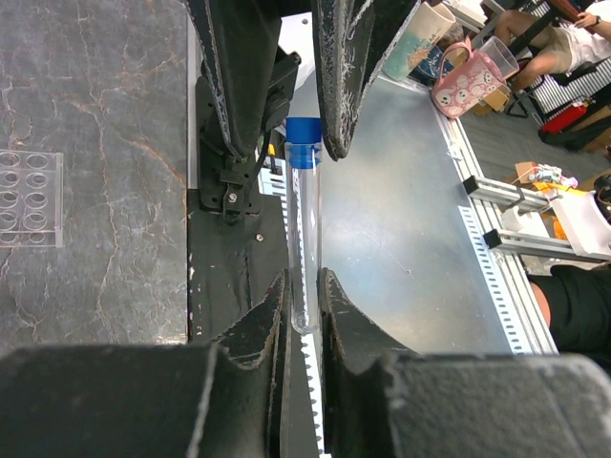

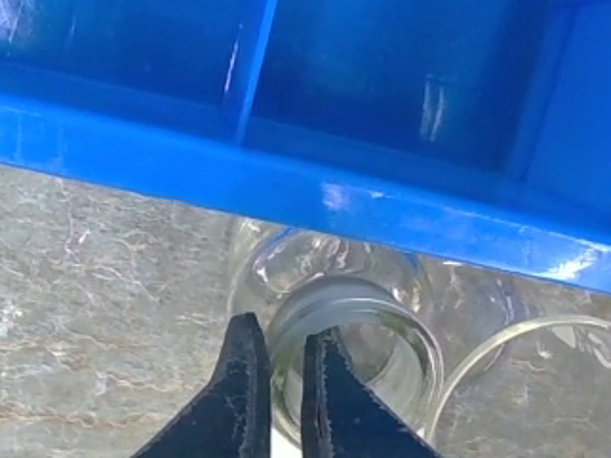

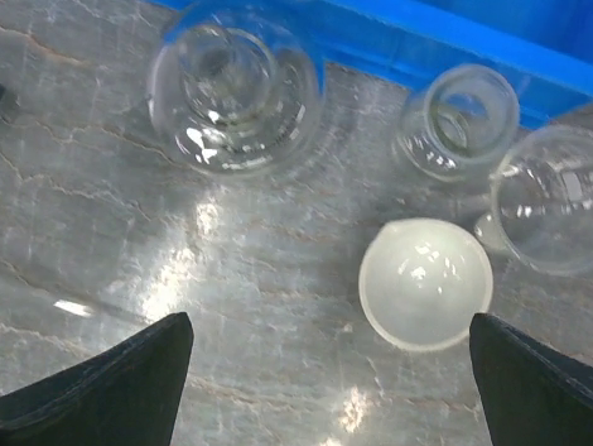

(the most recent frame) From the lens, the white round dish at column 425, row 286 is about 24.3 cm away.
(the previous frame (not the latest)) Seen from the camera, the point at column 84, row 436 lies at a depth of 21.8 cm.
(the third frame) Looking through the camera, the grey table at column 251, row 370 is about 26.6 cm away.
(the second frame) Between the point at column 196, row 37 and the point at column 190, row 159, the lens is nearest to the point at column 190, row 159.
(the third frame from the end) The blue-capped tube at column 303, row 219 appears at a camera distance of 13.1 cm.
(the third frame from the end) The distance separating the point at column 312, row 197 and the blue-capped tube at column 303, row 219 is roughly 0.9 cm.
